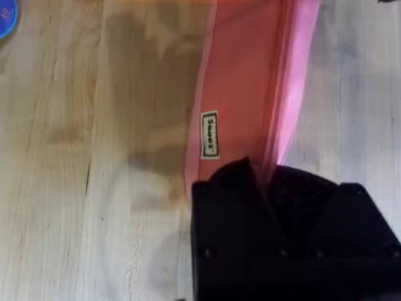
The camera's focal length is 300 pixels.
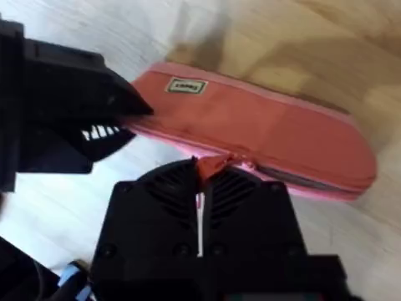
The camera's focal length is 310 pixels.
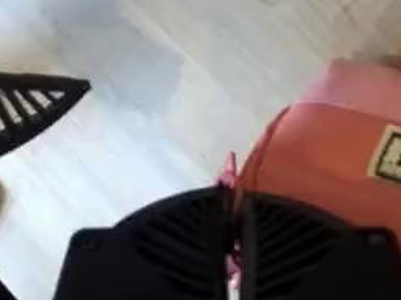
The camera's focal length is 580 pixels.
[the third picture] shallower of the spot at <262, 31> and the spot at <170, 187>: the spot at <262, 31>
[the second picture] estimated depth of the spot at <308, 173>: 226mm
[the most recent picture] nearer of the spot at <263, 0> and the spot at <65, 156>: the spot at <263, 0>
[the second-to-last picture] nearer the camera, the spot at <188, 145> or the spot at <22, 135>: the spot at <22, 135>
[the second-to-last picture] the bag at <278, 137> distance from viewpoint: 238mm
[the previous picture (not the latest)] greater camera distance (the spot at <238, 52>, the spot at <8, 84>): the spot at <238, 52>
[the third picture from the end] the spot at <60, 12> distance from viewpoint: 319mm
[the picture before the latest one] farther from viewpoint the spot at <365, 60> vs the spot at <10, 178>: the spot at <365, 60>
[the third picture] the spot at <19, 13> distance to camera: 342mm
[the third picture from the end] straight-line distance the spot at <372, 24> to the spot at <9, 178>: 377mm
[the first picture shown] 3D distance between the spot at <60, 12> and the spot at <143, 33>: 96mm
